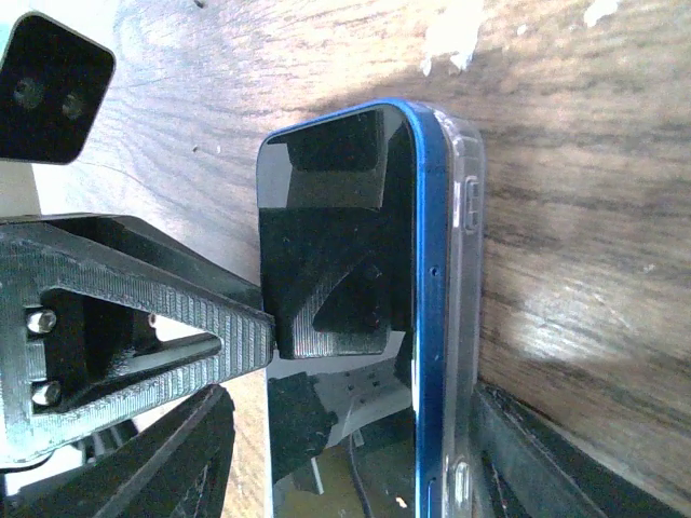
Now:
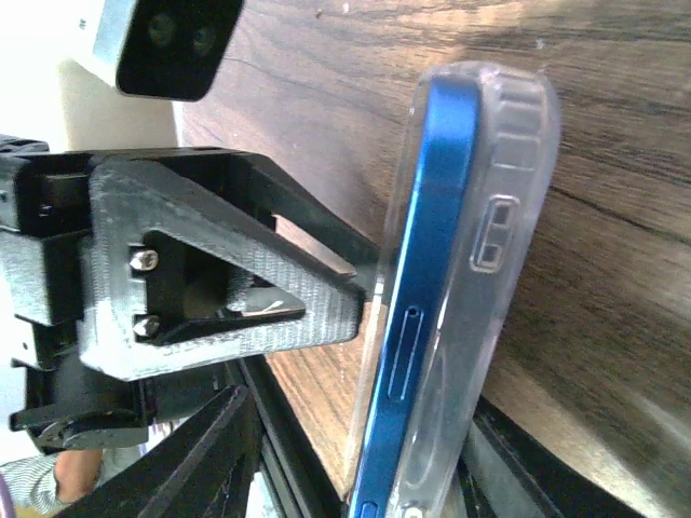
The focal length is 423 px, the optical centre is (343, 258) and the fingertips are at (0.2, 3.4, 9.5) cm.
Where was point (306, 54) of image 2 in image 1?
[185, 180]
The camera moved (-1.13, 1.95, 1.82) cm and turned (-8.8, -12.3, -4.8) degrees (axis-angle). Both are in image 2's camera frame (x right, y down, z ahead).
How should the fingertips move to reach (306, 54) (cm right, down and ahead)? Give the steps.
In image 1: (185, 180)
Lens distortion: small
Without the rotation = (185, 180) rotated by (8.8, 12.3, 4.8) degrees = (287, 107)
Shift in y = 107 − 54 = 53 px
Pixels from centre = 107 − 258 = -151 px
Depth = (focal length × move down − pixels from centre × move ahead) ÷ shift = (423 × 1.95 − (-151) × 1.82) ÷ 53 = (824.85 − (-274.82)) ÷ 53 = 1099.67 ÷ 53 = 20.7 cm
Right of the camera ≈ -1.9 cm
Down from the camera ≈ -10.2 cm
From the fingertips = (right, down, depth) − fingertips = (-1.9, -10.2, 20.7) − (0.2, 3.4, 9.5) = (-2.1, -13.6, 11.2) cm
Would the fingertips close on that exact spot? no
